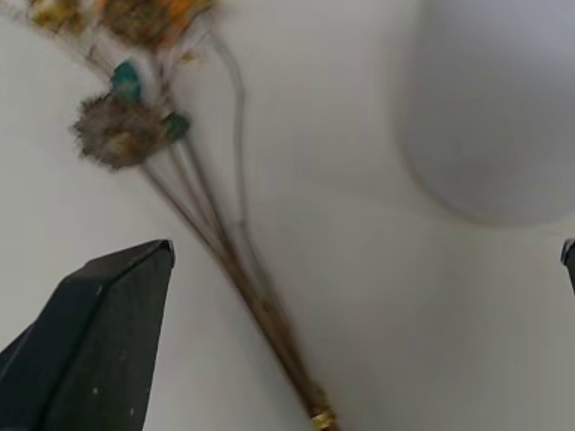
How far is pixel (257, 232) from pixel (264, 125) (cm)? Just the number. 4
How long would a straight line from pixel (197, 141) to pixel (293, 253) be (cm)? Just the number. 6
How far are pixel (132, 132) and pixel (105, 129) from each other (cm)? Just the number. 1
